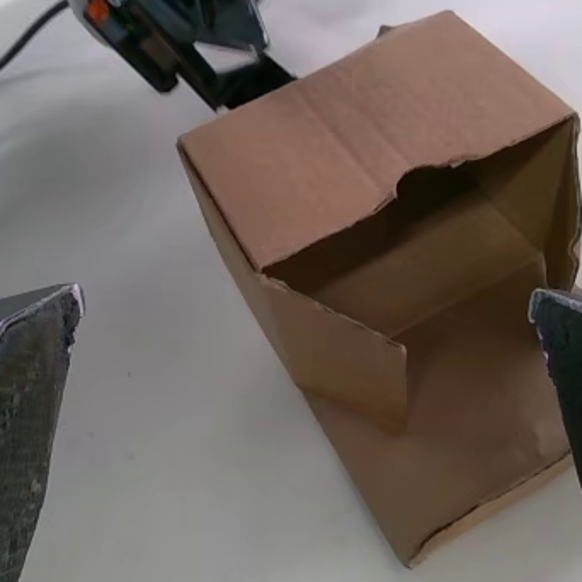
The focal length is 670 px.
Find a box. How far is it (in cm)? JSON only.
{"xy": [393, 307], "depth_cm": 23.5}
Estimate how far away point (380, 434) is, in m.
0.215
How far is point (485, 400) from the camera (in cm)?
21.2
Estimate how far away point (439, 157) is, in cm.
18.7
